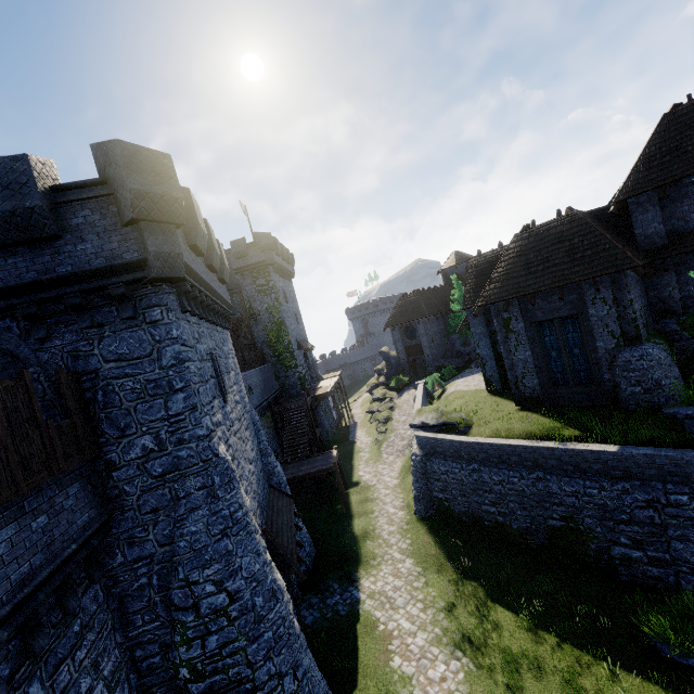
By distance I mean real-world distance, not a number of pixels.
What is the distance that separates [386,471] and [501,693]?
16309 mm

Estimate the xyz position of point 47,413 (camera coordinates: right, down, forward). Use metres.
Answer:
(-7.27, 1.62, 8.41)

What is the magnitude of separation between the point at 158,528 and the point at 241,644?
3.57 metres

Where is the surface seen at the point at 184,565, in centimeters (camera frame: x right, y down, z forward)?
(-416, 561, 891)

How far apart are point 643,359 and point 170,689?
19412mm

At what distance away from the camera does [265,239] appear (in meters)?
35.2

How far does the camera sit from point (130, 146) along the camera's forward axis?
827cm

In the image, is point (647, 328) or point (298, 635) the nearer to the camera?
point (298, 635)

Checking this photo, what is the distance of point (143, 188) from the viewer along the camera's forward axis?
327 inches

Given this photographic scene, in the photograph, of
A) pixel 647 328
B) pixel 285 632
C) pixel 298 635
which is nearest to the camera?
pixel 285 632

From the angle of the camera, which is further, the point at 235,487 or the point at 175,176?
the point at 235,487

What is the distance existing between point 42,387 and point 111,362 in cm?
154

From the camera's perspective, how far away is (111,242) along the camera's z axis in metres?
8.48

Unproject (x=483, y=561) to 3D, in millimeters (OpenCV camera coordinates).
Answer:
(5822, 9161, 14844)

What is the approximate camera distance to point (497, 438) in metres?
15.8

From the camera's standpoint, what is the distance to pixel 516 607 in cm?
1260

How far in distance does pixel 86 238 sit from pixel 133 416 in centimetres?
454

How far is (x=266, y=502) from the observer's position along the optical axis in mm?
15336

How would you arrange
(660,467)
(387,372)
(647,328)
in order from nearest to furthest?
(660,467) < (647,328) < (387,372)

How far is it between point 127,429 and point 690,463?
16343mm

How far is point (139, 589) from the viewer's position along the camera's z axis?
8.90 meters

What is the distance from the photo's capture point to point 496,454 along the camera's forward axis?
1548 centimetres

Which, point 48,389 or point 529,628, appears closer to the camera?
point 48,389
